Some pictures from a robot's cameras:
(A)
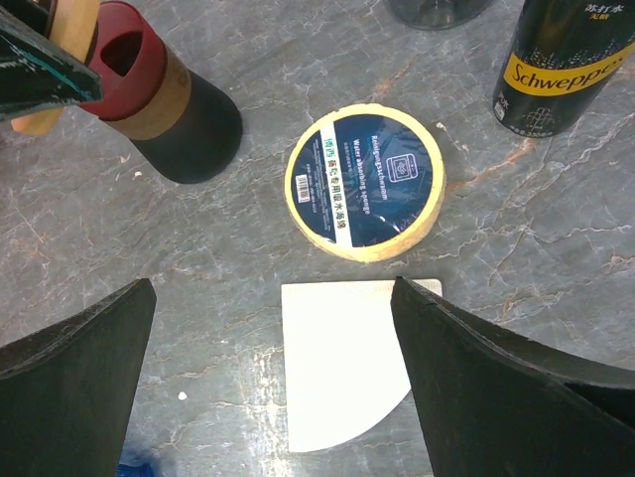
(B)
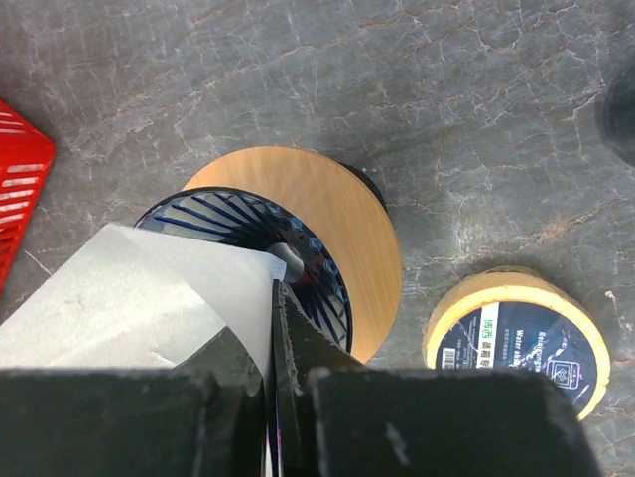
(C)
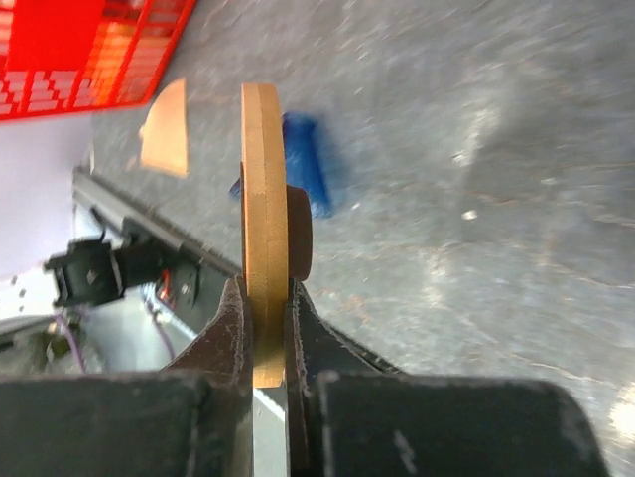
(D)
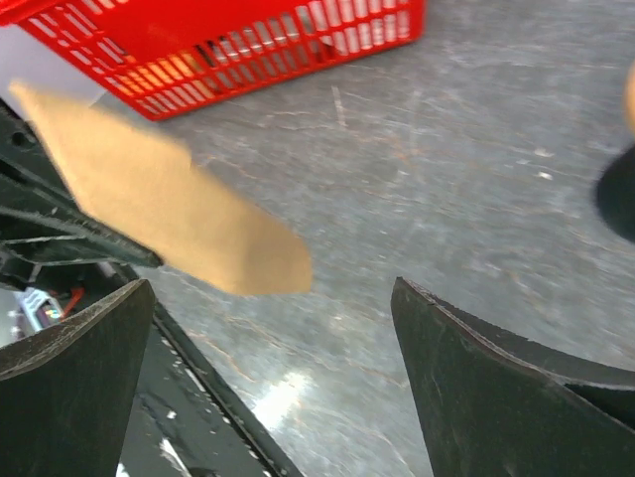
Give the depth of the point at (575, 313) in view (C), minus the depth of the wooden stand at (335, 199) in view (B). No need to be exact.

4 in

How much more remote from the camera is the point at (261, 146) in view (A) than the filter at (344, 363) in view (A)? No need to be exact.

2 in

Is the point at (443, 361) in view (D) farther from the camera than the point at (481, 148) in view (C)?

no

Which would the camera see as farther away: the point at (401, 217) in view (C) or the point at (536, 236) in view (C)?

the point at (401, 217) in view (C)

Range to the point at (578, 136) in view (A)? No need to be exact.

12 in

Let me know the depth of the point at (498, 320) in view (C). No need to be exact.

13 in

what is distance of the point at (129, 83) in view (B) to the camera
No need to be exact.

14 in

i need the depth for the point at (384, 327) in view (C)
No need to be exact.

15 in

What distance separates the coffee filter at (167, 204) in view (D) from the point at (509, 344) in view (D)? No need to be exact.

5 in

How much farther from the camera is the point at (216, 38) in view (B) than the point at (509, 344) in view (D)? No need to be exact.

9 in

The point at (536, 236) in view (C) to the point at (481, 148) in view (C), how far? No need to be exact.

3 in

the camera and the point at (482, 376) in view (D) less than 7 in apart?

yes

